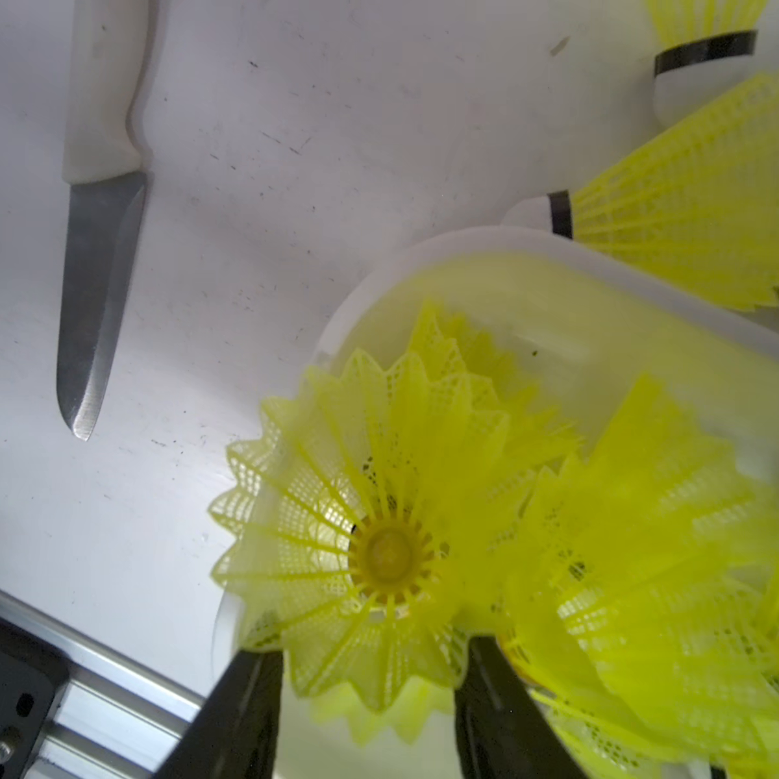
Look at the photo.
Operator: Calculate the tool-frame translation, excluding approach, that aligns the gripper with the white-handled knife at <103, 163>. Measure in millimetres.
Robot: Move the gripper 93 millimeters left and 85 millimeters up.
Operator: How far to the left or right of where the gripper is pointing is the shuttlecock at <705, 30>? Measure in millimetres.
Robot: Close to 109 millimeters right.
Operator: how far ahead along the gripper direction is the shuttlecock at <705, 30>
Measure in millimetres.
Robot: Around 109 millimeters to go.
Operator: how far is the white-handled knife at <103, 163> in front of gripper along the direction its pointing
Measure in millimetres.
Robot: 111 millimeters forward.
